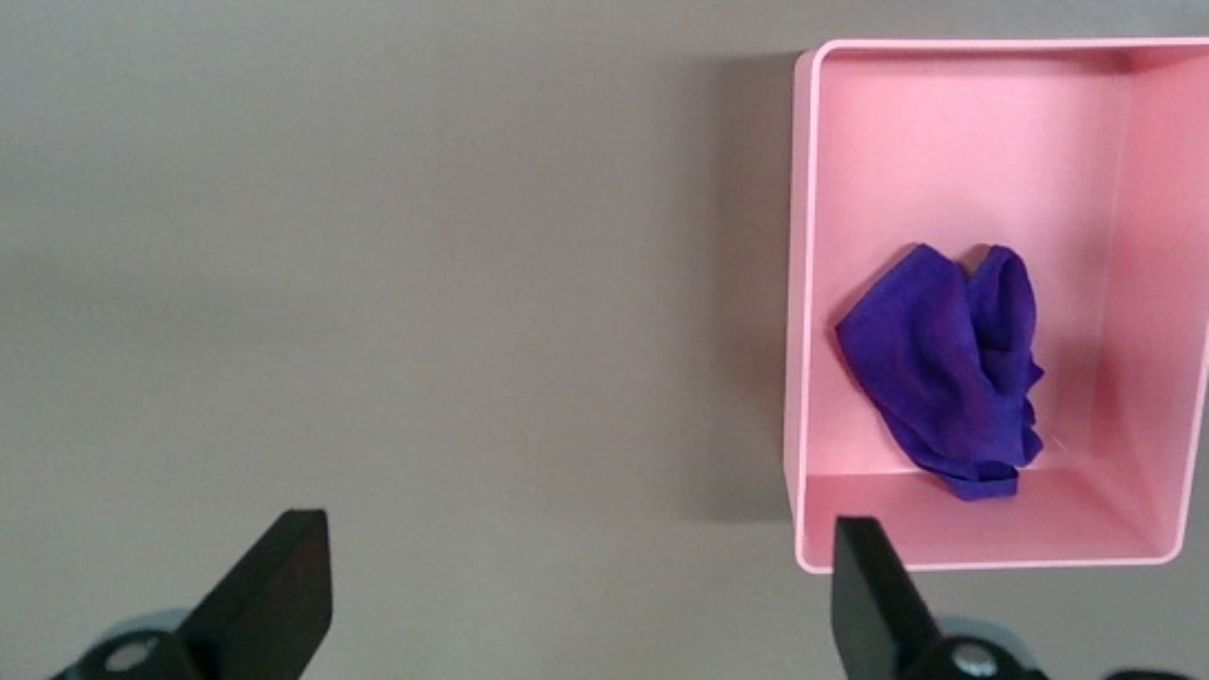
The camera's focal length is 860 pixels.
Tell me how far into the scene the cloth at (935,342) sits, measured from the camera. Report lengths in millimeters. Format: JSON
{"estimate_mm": 553}
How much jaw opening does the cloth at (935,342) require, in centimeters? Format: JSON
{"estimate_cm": 11.2}
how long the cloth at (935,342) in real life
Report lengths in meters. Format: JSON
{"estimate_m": 0.172}
